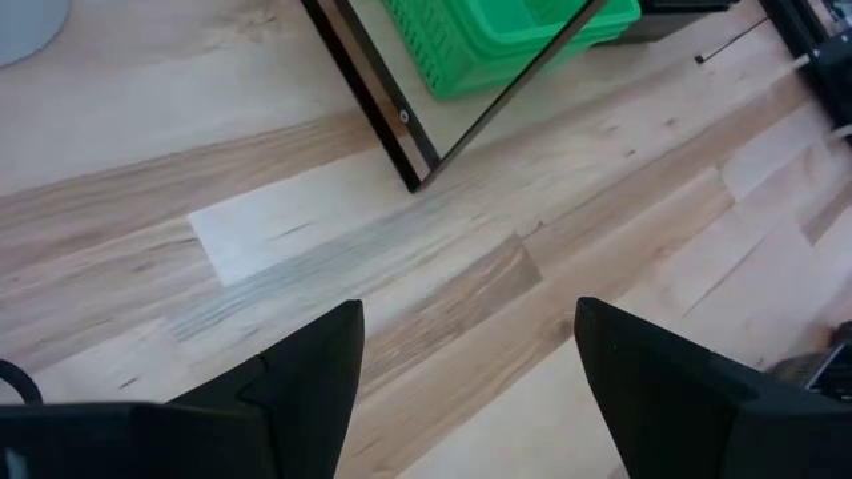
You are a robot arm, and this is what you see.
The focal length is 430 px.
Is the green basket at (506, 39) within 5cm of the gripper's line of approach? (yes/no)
no
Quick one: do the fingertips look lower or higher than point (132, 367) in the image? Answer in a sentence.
In the image, the fingertips appear higher than point (132, 367).
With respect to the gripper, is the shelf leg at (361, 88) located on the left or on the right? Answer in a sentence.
Measured against the claw, the shelf leg at (361, 88) lies left.
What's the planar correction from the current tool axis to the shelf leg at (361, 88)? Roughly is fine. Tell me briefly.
You'd move 6cm left and 5cm up.
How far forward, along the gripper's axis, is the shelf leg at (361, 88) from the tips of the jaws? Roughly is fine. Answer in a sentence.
The gripper's remaining advance to be level with the shelf leg at (361, 88) is 21cm.
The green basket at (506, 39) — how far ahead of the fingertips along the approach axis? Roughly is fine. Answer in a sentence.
The approach depth from the fingertips to the green basket at (506, 39) is about 12cm.
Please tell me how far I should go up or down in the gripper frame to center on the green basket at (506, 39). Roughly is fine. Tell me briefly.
Go 8cm up.
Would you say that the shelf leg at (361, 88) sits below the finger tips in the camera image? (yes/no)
No.
